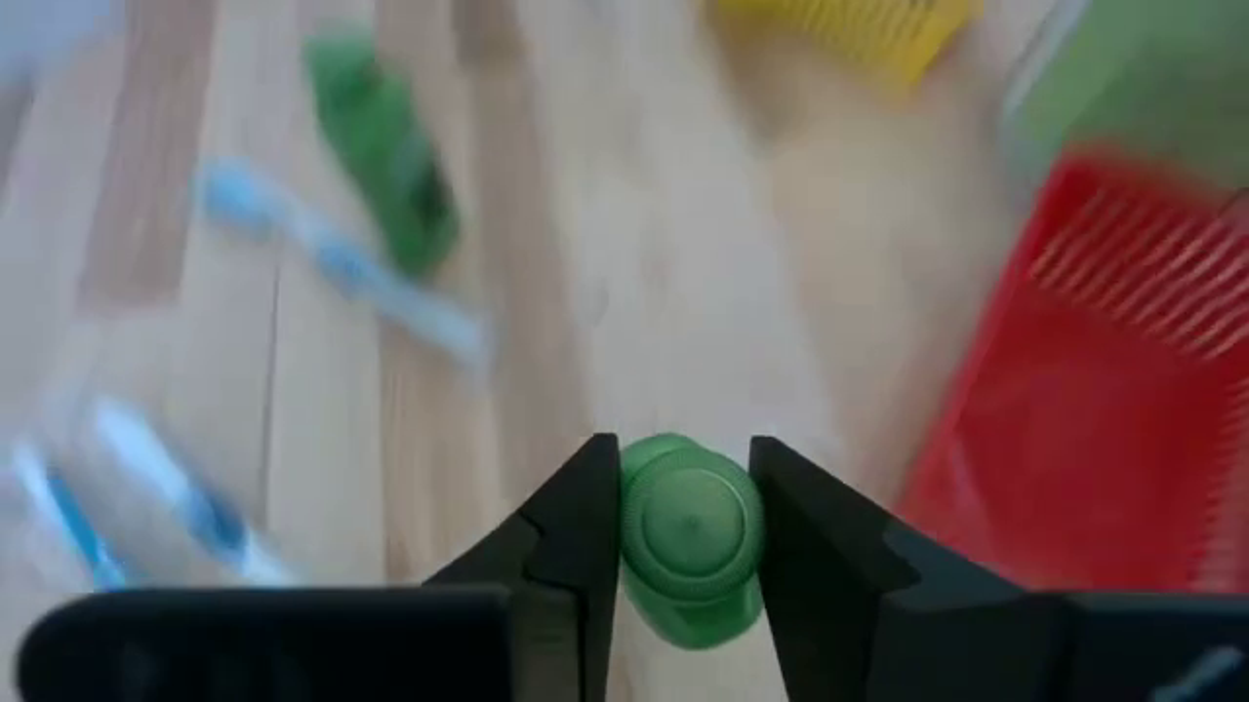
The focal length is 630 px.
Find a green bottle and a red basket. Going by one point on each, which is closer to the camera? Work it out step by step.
Green bottle: at (691, 507), depth ≈ 8.7 cm
Red basket: at (1082, 476), depth ≈ 22.6 cm
Compare the depths: 8.7 < 22.6
Closer to the camera: green bottle
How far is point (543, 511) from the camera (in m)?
0.075
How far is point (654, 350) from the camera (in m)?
0.256
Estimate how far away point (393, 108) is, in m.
0.214
